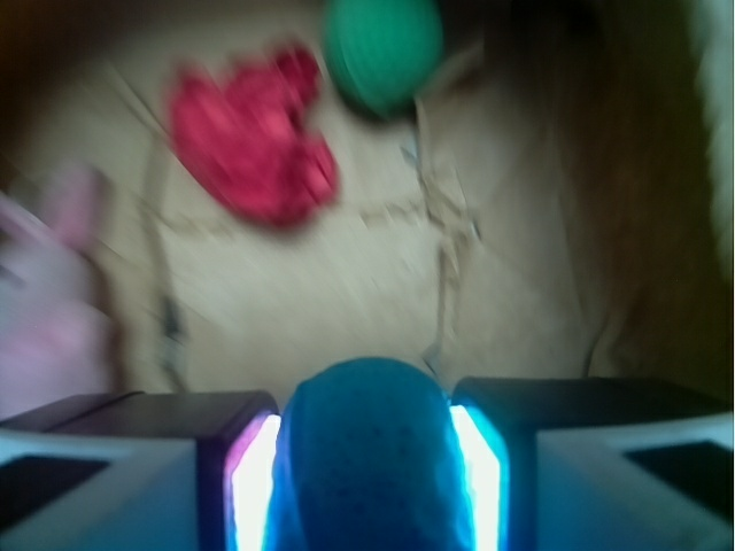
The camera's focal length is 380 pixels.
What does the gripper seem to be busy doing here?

Grasping a round blue object

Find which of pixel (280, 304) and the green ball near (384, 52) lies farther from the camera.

pixel (280, 304)

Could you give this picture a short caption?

Gripper at work among colourful objects

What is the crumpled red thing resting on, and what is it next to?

It is resting on a creased brown surface, next to a green ball.

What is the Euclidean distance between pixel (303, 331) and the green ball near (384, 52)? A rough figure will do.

4 in

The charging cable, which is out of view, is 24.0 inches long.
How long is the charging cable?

The charging cable is 24.0 inches long.

